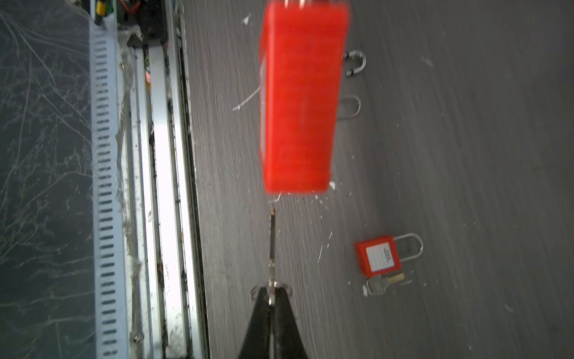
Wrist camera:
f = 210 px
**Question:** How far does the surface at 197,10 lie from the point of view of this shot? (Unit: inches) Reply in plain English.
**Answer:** Looking through the camera, the surface at 197,10 is about 12.7in away.

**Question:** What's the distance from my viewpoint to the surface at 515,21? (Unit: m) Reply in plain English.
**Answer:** Seen from the camera, the surface at 515,21 lies at a depth of 0.363m.

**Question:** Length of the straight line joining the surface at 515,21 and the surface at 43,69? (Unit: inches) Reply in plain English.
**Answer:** The distance separating the surface at 515,21 and the surface at 43,69 is roughly 29.2in.

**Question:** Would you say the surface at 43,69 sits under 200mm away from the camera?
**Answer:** No.

